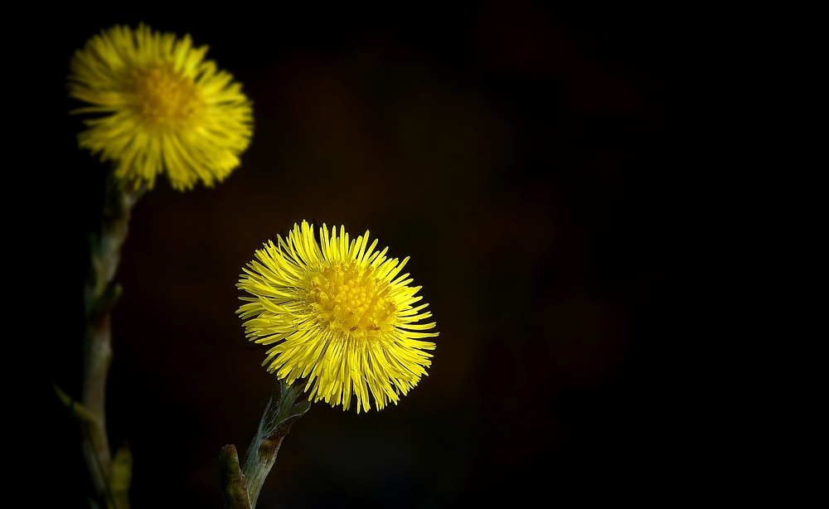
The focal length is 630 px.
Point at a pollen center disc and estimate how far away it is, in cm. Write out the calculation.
Location: (352, 302)
Edge pixels: (312, 276), (390, 327)
Apparent size = √((390 - 312)² + (327 - 276)²) = 93 px
Physical size ≈ 1.1 cm
Depth = focal length × physical size / apparent size = 630 × 1.1 / 93 = 7.5 cm
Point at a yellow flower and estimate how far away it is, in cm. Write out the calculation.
Location: (336, 317)
Edge pixels: (256, 254), (417, 381)
Apparent size = √((417 - 256)² + (381 - 254)²) = 205 px
Physical size ≈ 2.4 cm
Depth = focal length × physical size / apparent size = 630 × 2.4 / 205 = 7.4 cm
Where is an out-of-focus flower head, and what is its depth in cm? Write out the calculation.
Location: (159, 107)
Edge pixels: (75, 54), (239, 160)
Apparent size = √((239 - 75)² + (160 - 54)²) = 195 px
Physical size ≈ 2.3 cm
Depth = focal length × physical size / apparent size = 630 × 2.3 / 195 = 7.4 cm
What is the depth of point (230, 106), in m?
0.080
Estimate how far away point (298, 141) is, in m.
0.103
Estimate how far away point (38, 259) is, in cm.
7.8
